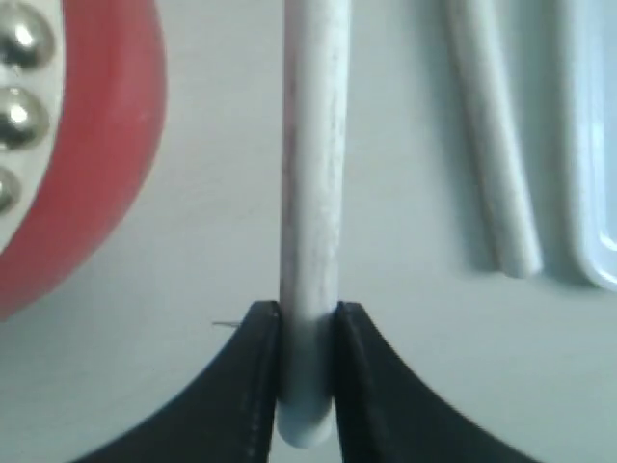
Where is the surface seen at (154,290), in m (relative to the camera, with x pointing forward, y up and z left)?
(0.181, -0.031, 0.058)

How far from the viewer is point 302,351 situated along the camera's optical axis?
10.3 cm

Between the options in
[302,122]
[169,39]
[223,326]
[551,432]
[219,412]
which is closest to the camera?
[219,412]

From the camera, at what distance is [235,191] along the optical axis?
0.584 feet

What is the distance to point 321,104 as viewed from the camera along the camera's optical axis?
0.309 ft

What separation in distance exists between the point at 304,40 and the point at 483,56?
107mm

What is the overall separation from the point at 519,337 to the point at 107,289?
0.555 feet

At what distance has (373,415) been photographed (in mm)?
70

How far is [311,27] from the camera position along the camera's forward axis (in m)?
0.091

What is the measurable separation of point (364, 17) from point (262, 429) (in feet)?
0.476

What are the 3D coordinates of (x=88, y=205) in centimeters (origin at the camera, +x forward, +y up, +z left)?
(11.2, 0.1, 5.1)

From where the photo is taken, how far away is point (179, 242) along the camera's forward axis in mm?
179

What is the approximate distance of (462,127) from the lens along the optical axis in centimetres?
18.5

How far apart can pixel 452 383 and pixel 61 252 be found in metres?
0.163

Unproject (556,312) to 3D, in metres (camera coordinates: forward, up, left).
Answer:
(0.205, -0.044, -0.107)

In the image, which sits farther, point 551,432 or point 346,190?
point 551,432

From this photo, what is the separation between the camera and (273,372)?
0.094 m

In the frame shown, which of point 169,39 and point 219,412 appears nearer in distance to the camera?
point 219,412

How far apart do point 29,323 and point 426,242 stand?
0.506ft

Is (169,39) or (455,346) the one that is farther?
(455,346)

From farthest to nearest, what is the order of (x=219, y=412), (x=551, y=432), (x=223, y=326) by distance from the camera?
(x=551, y=432)
(x=223, y=326)
(x=219, y=412)

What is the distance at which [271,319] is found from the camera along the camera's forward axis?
0.336ft

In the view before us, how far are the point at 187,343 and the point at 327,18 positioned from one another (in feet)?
0.458
